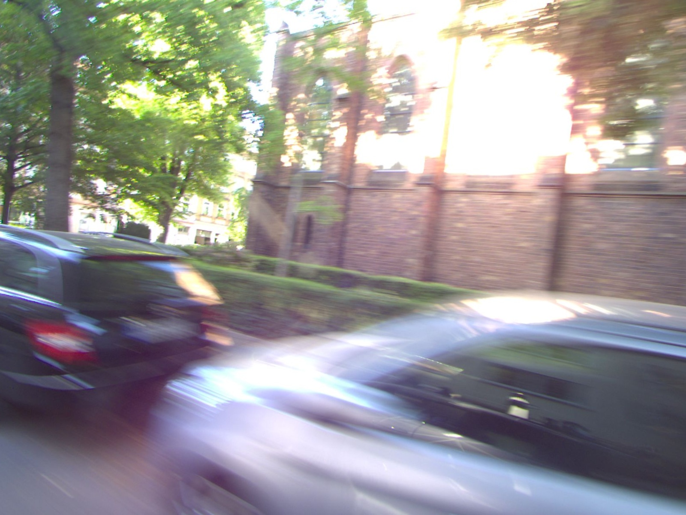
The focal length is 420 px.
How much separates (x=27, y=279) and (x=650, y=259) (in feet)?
55.5

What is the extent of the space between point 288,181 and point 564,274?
1449 cm

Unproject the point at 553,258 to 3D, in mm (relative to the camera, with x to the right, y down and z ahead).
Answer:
(7928, 20, 15644)

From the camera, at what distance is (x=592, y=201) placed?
1528 cm

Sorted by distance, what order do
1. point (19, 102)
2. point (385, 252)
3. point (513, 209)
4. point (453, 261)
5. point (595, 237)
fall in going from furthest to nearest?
point (385, 252), point (453, 261), point (513, 209), point (595, 237), point (19, 102)

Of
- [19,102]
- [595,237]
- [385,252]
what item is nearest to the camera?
[19,102]

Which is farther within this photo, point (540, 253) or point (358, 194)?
point (358, 194)

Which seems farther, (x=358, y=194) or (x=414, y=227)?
(x=358, y=194)

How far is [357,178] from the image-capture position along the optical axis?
21.1 metres

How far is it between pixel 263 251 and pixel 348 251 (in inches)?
209

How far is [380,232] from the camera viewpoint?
65.9ft

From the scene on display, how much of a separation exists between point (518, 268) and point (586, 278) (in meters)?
2.42

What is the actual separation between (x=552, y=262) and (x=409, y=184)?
7027 millimetres

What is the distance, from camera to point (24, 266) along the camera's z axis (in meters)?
3.36

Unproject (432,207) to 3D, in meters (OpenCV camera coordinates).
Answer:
(3.86, -2.06, 18.01)

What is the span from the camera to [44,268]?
3262mm

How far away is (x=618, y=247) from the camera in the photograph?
48.3 feet

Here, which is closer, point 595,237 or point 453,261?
point 595,237

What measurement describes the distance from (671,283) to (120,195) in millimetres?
24936

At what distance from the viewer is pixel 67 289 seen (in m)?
3.14

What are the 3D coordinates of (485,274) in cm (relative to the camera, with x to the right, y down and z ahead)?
(588, 69, 1725)

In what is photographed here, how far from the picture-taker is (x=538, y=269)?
591 inches

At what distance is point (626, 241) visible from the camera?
14.6m
